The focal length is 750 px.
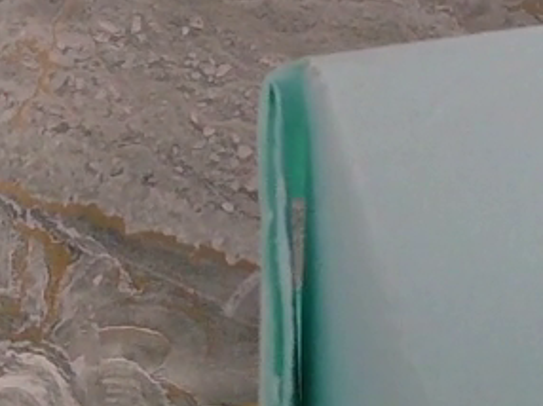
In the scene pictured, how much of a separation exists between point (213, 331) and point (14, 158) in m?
0.06

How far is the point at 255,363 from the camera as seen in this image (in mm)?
177

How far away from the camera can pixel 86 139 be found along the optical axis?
6.63 inches

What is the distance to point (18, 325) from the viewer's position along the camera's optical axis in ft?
0.54

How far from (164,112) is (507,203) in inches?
4.15

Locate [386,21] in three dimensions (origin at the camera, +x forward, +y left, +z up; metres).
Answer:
(0.185, -0.029, 0.046)

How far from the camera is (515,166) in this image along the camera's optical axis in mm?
86

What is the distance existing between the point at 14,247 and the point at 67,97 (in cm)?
3.5

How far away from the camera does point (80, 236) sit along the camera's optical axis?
0.17 meters

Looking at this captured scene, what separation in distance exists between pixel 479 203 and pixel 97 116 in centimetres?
10.8

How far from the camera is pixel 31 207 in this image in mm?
166

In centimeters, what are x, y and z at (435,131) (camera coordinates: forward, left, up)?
(9.3, -2.1, 0.9)

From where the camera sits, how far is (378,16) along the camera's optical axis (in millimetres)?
184

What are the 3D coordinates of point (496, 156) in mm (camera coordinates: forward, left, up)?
(88, -27, 6)

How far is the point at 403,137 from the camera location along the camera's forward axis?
0.303 ft

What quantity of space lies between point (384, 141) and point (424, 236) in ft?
0.05

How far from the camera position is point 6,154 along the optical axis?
0.540 ft

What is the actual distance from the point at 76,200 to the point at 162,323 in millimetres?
34
